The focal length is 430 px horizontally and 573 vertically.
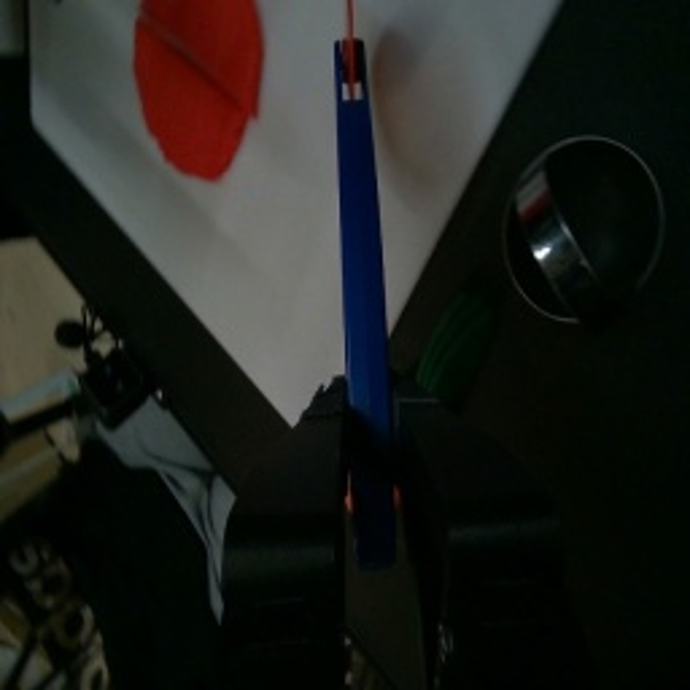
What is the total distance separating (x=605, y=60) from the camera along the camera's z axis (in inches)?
6.66

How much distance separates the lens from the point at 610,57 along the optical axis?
16.8 centimetres

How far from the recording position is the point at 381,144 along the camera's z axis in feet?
0.741

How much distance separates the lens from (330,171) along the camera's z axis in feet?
0.809

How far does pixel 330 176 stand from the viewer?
24.8 cm

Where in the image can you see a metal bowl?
[588,222]
